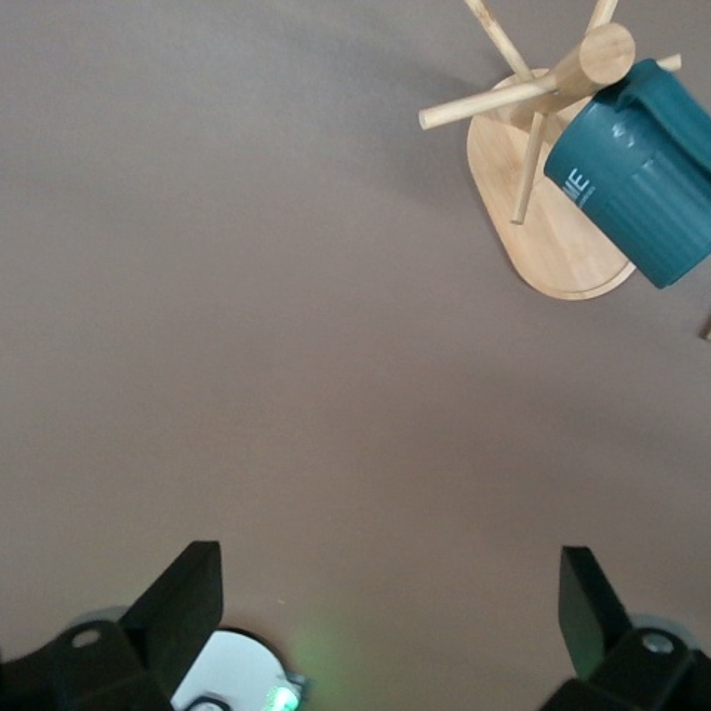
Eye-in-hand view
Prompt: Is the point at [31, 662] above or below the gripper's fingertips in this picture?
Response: In the picture, the point at [31, 662] is below the gripper's fingertips.

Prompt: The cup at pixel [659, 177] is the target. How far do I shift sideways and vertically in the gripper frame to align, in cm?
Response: Aligning the claw with the cup at pixel [659, 177] in the end effector's frame takes 12.4 cm to the right and 14.3 cm up.

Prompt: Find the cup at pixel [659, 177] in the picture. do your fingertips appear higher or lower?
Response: The fingertips are lower in the picture.

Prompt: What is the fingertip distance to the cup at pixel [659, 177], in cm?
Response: The distance from the fingertips to the cup at pixel [659, 177] is 23.0 cm.

